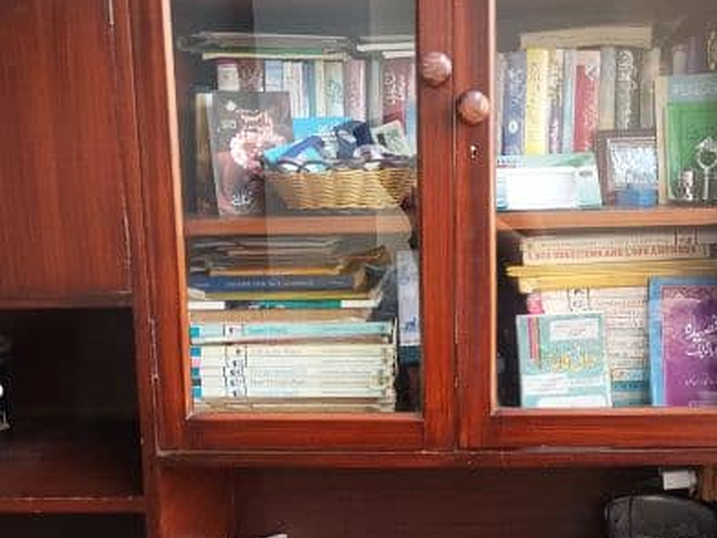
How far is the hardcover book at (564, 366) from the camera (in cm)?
115.1
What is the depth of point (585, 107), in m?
1.157
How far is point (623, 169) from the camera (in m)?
1.151
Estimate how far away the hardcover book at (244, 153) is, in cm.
116.6
